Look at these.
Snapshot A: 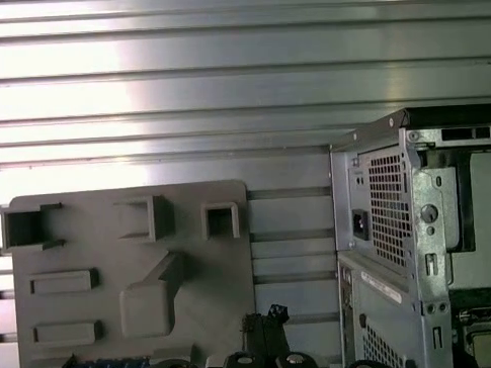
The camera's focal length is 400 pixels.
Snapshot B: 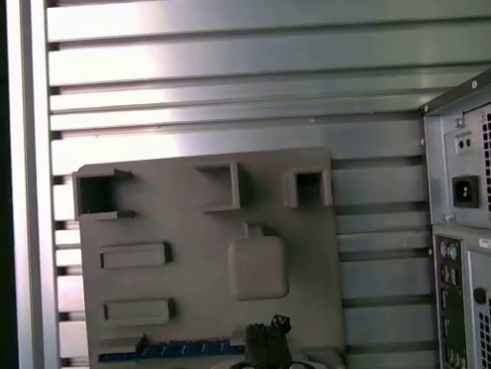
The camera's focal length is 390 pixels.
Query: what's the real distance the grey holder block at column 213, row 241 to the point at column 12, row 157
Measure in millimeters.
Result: ~194 millimeters
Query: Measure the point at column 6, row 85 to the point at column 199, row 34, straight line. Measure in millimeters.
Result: ~1066 millimeters
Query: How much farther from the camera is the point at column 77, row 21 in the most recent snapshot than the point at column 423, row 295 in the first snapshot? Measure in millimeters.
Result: 137 millimeters
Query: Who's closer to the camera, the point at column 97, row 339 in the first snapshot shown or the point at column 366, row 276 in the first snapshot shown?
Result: The point at column 366, row 276 in the first snapshot shown
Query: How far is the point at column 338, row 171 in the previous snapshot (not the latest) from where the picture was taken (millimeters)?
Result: ~372 millimeters
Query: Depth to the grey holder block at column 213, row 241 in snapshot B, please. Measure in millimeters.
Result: ~332 millimeters
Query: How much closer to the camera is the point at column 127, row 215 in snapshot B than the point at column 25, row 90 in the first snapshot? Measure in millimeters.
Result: 50 millimeters
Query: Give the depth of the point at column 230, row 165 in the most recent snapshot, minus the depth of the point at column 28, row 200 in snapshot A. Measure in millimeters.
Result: -65 millimeters
